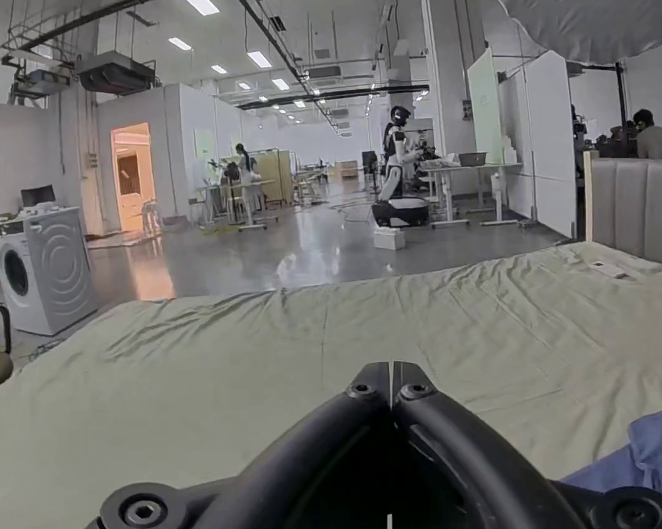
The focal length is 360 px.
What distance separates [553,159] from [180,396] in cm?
340.7

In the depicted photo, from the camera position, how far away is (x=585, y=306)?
0.766 m

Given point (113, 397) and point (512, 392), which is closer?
point (512, 392)

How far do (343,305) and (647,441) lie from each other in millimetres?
870

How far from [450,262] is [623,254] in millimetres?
1892

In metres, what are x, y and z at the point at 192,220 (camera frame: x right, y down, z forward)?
(-2.792, -0.798, 6.877)

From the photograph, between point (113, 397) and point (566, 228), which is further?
point (566, 228)

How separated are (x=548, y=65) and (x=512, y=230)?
1.790 metres

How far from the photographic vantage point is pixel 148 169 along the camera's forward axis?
271.26 inches

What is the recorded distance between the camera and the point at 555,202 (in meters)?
2.910

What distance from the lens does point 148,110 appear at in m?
6.511

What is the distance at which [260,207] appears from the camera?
22.773ft

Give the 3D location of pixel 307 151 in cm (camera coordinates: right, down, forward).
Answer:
(-54.6, -244.0, 750.8)

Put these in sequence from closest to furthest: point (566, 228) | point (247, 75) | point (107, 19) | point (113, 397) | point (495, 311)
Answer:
point (113, 397) < point (495, 311) < point (566, 228) < point (107, 19) < point (247, 75)

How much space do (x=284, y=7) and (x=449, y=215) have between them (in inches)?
245.59

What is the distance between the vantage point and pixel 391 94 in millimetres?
6986

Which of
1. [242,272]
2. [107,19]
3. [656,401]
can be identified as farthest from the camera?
[107,19]

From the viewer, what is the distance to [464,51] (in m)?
5.279

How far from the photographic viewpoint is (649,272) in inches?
32.17

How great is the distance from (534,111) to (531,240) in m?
1.356

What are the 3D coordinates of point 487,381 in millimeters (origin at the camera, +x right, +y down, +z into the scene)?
(284, 230, 612)

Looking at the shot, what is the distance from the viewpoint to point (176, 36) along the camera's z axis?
645.5 cm

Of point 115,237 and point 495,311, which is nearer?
point 495,311
